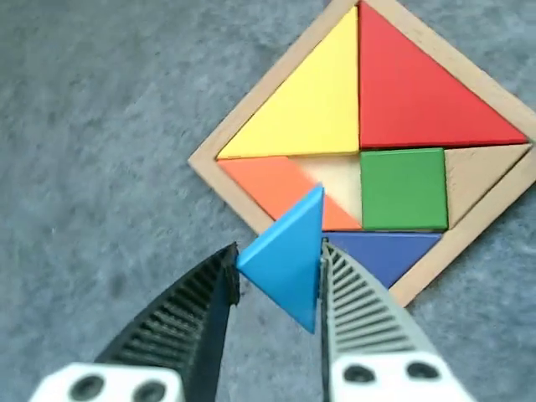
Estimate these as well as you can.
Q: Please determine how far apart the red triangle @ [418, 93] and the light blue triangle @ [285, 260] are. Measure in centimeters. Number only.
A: 10.0
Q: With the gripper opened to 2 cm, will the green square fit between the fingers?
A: No
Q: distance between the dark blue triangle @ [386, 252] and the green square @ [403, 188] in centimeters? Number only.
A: 2.8
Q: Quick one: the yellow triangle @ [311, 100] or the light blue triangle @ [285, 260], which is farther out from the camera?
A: yellow triangle
